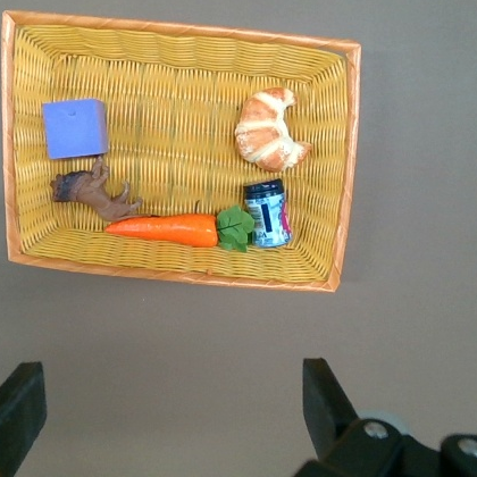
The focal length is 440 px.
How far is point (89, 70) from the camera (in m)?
0.536
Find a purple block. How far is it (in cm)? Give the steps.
Position in the image: (74, 122)
Edges: (46, 131), (105, 125)
Span in pixels = √((105 − 46)² + (131 − 125)²) = 59 px
Actual span ≈ 6.6 cm
Depth = focal length × actual span / span in pixels = 440 × 6.6 / 59 = 49.2 cm
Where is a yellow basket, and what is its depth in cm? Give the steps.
Position in the image: (173, 84)
Edges: (5, 138), (354, 167)
Span in pixels = √((354 − 5)² + (167 − 138)²) = 350 px
Actual span ≈ 39.2 cm
Depth = focal length × actual span / span in pixels = 440 × 39.2 / 350 = 49.3 cm
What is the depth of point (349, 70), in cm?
48.4
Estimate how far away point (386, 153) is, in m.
0.555
